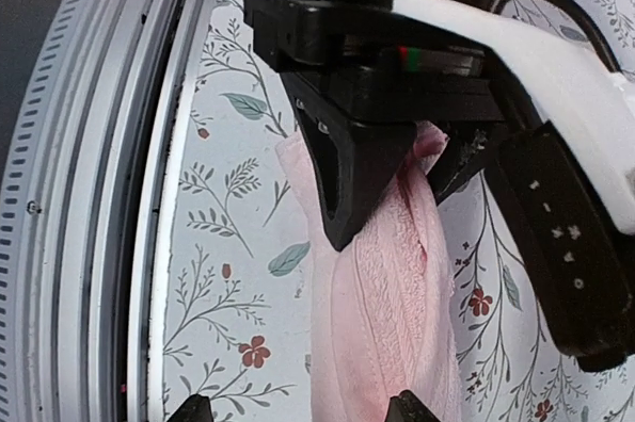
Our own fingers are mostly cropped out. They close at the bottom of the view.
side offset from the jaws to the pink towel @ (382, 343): Right by 0.03m
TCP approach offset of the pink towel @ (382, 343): 0.03m
